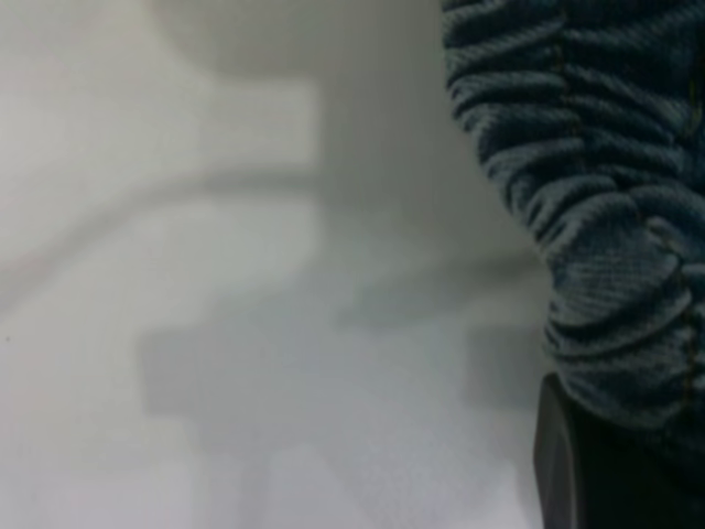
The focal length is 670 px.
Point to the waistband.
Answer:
[600,211]

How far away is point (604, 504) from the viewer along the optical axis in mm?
87
